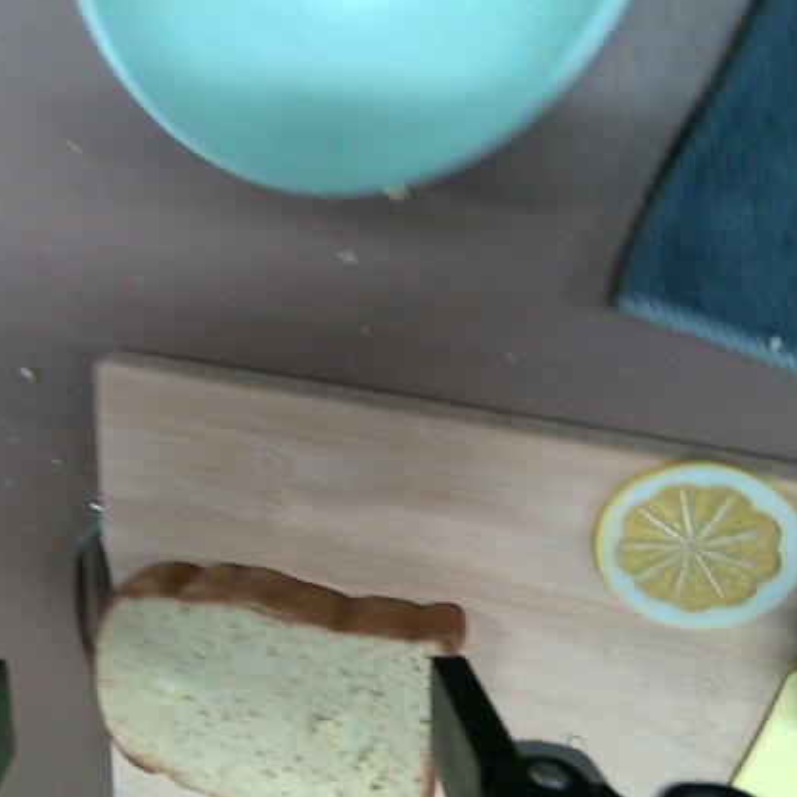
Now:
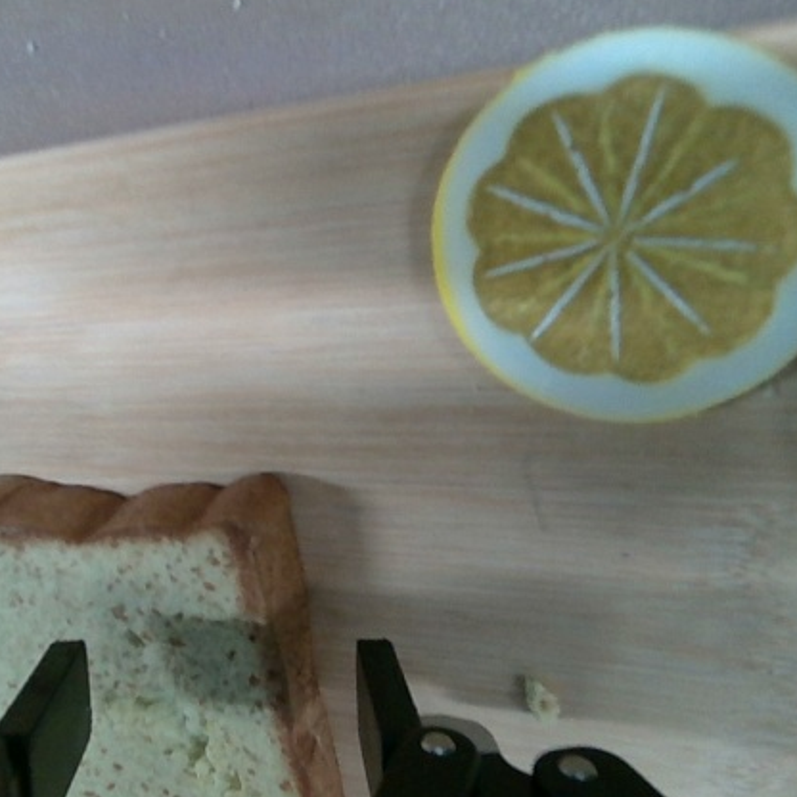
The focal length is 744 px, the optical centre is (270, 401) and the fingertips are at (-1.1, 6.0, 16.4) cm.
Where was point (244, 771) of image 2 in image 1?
[393, 769]
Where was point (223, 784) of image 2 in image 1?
[375, 775]
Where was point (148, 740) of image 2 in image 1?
[333, 745]
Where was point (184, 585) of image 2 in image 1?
[401, 665]
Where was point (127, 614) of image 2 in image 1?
[352, 673]
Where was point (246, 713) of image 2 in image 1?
[410, 738]
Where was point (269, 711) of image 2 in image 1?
[427, 739]
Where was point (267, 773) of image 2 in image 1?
[409, 772]
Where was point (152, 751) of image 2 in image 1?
[332, 752]
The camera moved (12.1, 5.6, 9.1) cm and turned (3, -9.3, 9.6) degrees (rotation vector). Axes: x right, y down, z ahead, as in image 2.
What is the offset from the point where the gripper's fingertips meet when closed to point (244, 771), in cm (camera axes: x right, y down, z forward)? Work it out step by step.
In image 1: (393, 769)
Lens distortion: small
Without the rotation = (393, 769) rotated by (-3, 9.3, -9.6) degrees = (596, 800)
Disparity in x = 596 - 244 = 352 px
Pixels from centre = 596 - 270 = 326 px
Depth = (focal length * move right - pixels from centre * move ahead) / disparity = (744 * 12.1 - 326 * 9.1) / 352 = (9002.4 - 2966.6) / 352 = 6035.8 / 352 = 17.1 cm
Right of the camera = (x - centre x) * depth / focal length = (244 - 270) * 17.1 / 744 = -0.6 cm
Down from the camera = (y - centre y) * depth / focal length = (771 - 401) * 17.1 / 744 = 8.5 cm
From the fingertips = (right, down, depth) - fingertips = (-0.6, 8.5, 17.1) - (-1.1, 6.0, 16.4) = (0.5, 2.5, 0.7) cm
Is that point where the fingertips would close? no
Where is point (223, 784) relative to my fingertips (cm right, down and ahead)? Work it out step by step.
In image 1: (375, 775)
Lens distortion: small
Without the rotation = (375, 775) rotated by (-3, 9.3, -9.6) degrees = (577, 808)
Disparity in x = 577 - 223 = 354 px
Pixels from centre = 577 - 270 = 307 px
Depth = (focal length * move right - pixels from centre * move ahead) / disparity = (744 * 12.1 - 307 * 9.1) / 354 = (9002.4 - 2793.7) / 354 = 6208.7 / 354 = 17.5 cm
Right of the camera = (x - centre x) * depth / focal length = (223 - 270) * 17.5 / 744 = -1.1 cm
Down from the camera = (y - centre y) * depth / focal length = (784 - 401) * 17.5 / 744 = 9.0 cm
From the fingertips = (right, down, depth) - fingertips = (-1.1, 9.0, 17.5) - (-1.1, 6.0, 16.4) = (0.0, 3.0, 1.1) cm
Is that point where the fingertips would close? no
